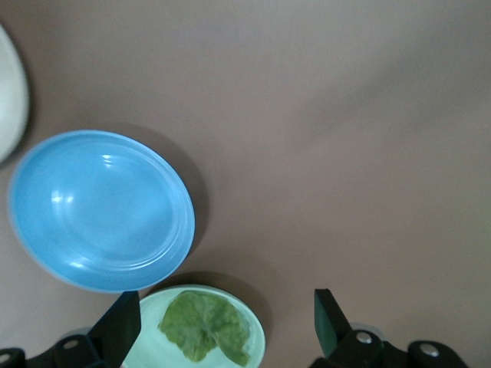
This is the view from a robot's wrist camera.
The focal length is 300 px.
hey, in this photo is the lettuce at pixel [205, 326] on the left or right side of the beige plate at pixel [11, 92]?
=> right
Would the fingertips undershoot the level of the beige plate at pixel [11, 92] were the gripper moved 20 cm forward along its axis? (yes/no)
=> no
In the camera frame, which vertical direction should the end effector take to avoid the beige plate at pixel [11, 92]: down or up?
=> down
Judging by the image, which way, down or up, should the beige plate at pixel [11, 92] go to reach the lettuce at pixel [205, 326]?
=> down
